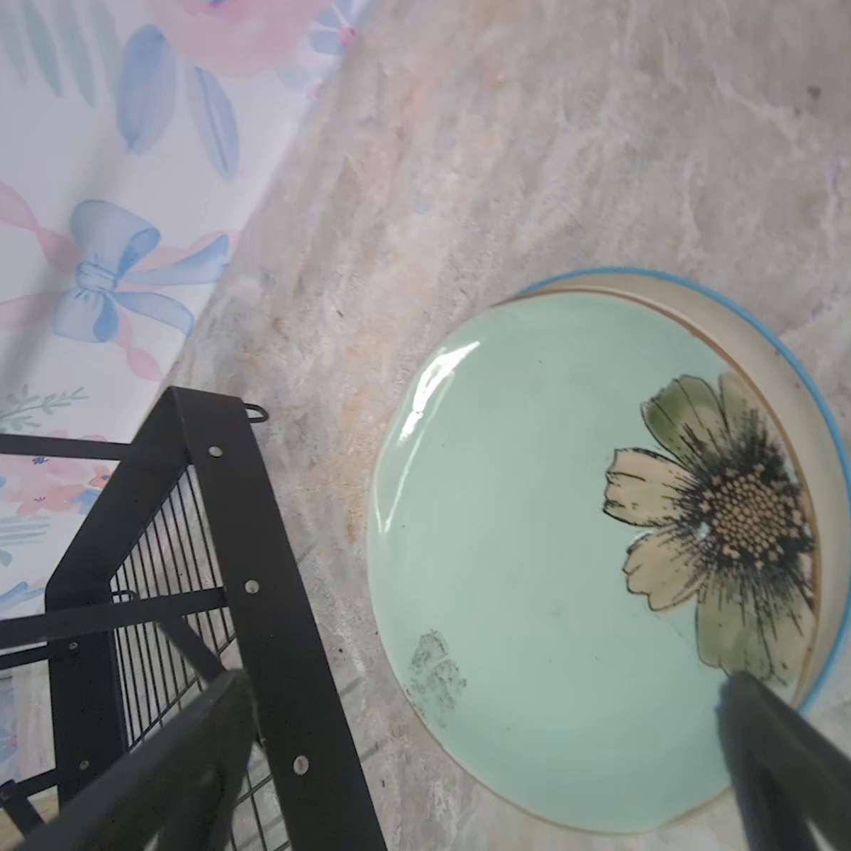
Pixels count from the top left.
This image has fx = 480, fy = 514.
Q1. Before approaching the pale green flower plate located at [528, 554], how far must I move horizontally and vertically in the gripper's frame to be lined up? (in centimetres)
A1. In the gripper's own frame, pointing the fingers straight at the pale green flower plate located at [528, 554] calls for a shift of 2.2cm to the right and 6.8cm down.

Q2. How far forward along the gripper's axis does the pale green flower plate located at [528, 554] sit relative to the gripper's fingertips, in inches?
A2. The pale green flower plate located at [528, 554] lies ahead of the gripper tips, along the gripper axis, by 4.6in.

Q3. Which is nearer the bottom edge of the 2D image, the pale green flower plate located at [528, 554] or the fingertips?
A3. The fingertips are closer to the bottom edge than the pale green flower plate located at [528, 554].

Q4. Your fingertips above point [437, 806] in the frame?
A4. Yes.

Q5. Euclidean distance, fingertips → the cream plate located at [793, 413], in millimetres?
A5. The cream plate located at [793, 413] is located 134mm from the end effector's fingertips.

